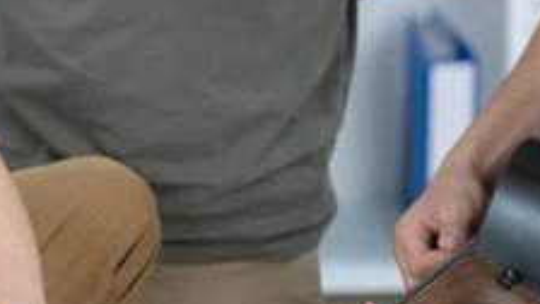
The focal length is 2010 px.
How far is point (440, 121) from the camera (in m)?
3.422
